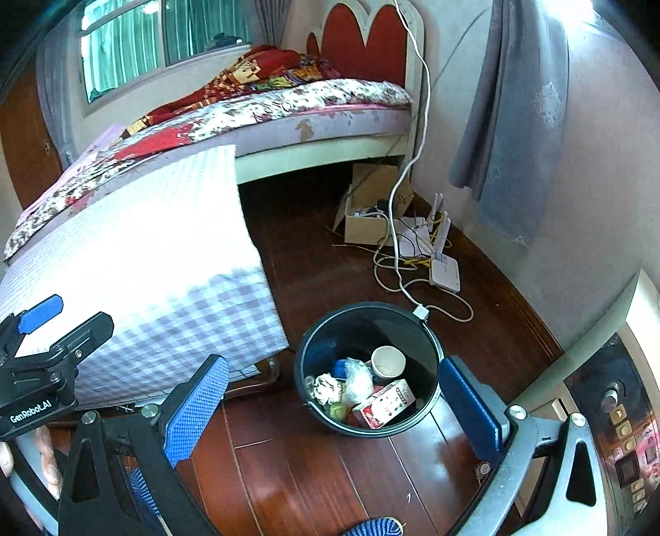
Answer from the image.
Query: What's the minimum gripper opening that fits around the paper cup located at (388, 362) in mm?
Result: Approximately 72 millimeters
Query: Between the round black bin located at (305, 359) and the paper cup located at (388, 362), how far is it in mm?
Result: Approximately 181 millimeters
Query: Is the round black bin located at (305, 359) farther from the camera than the paper cup located at (388, 362), or is it the other way around?
Result: The paper cup
